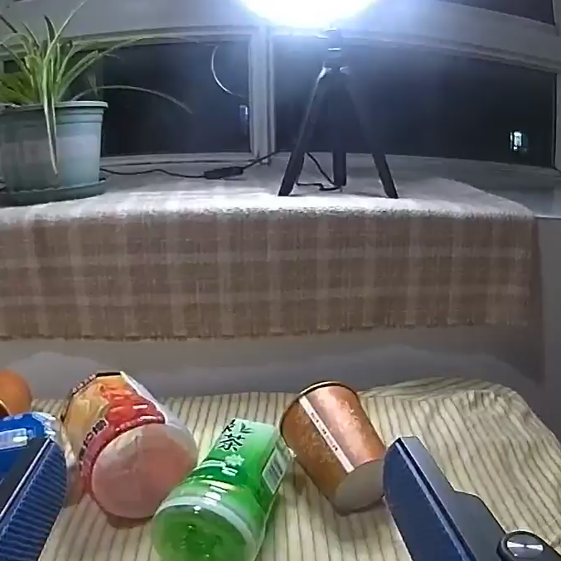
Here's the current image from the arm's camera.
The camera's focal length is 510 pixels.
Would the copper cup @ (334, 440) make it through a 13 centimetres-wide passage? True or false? True.
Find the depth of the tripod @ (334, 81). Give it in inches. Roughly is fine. About 20 inches from the camera.
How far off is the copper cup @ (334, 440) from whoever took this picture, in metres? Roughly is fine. I'd estimate 0.34 metres.
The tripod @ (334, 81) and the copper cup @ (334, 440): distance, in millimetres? Around 383 millimetres, point to point.
